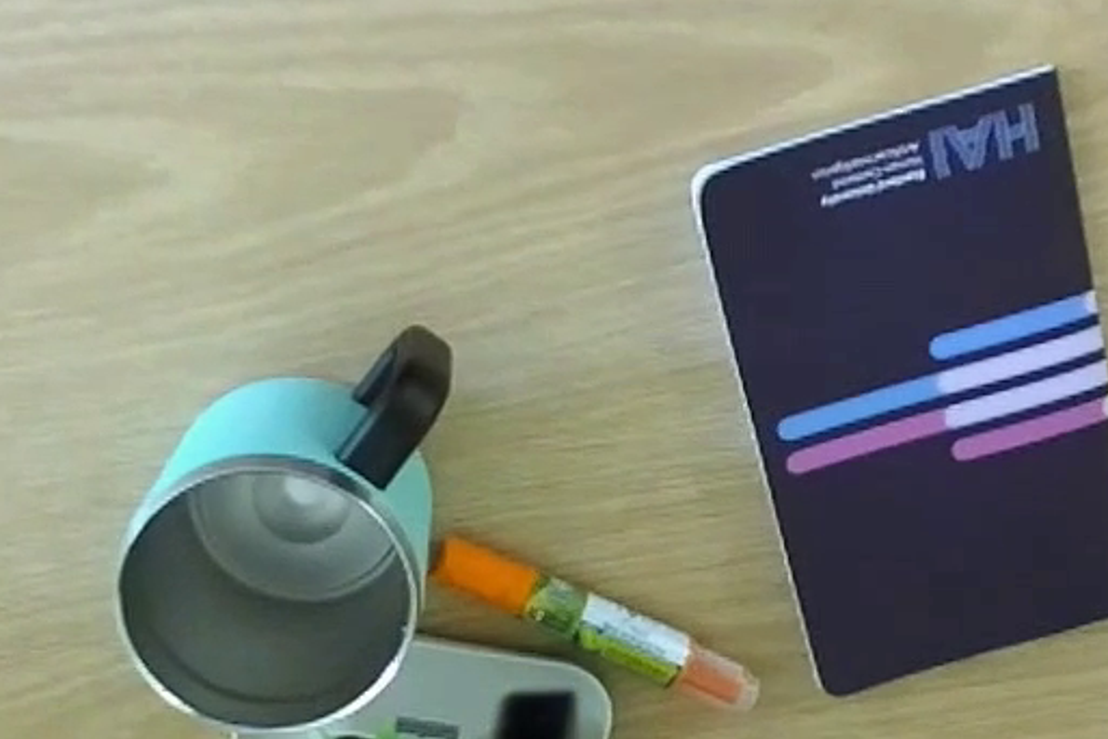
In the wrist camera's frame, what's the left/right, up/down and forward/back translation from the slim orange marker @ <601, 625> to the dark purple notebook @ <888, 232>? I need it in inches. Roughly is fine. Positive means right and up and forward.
+4, +5, -1
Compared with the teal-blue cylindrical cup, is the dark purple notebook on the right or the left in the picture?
right
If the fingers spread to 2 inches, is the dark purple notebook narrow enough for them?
No.
